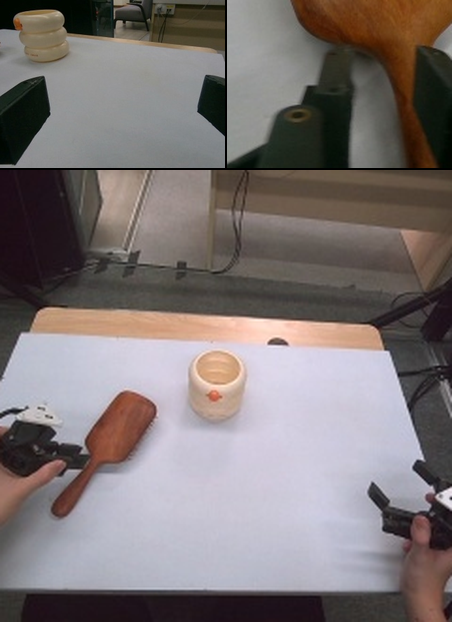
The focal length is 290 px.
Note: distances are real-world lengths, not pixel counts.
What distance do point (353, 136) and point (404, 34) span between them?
0.192 feet

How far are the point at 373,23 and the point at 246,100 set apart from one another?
0.237 feet

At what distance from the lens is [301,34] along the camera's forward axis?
148 mm

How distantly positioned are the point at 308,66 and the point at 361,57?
1.05 inches

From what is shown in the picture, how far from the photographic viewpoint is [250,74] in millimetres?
141

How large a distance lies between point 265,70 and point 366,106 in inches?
2.03

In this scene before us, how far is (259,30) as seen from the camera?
0.482 ft

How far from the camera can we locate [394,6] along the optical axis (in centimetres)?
9.9

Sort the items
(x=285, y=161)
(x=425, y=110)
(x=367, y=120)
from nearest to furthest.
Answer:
(x=285, y=161) < (x=425, y=110) < (x=367, y=120)

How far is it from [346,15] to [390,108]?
5.9 centimetres

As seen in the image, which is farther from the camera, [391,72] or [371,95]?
[371,95]

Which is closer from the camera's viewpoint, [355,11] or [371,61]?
[355,11]

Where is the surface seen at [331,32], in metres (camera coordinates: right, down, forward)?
(-0.003, -0.019, 0.106)

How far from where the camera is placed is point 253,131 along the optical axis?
135mm

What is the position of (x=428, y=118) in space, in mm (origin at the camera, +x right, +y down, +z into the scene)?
(25, 10, 83)

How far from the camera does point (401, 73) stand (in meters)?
0.099

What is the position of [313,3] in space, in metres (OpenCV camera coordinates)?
(-0.009, -0.029, 0.102)

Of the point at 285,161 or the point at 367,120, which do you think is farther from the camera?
the point at 367,120

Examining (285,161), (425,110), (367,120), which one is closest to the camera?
(285,161)

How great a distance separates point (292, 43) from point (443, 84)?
0.293ft

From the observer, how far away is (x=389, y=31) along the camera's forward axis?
3.92 inches

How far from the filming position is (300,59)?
0.474 ft

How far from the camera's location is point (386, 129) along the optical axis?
13.9 centimetres
